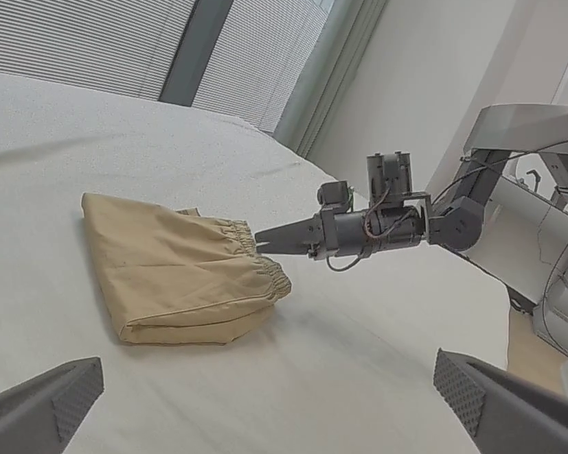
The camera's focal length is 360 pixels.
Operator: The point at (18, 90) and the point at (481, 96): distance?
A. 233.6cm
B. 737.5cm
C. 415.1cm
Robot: A
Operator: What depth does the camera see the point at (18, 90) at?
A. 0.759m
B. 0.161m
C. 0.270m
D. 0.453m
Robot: A
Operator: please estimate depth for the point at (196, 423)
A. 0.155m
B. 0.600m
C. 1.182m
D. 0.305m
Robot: D
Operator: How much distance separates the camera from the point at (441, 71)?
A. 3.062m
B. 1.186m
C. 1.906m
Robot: C
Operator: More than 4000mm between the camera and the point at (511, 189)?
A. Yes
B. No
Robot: B
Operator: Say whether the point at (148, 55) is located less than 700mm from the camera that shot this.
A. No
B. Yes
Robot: A
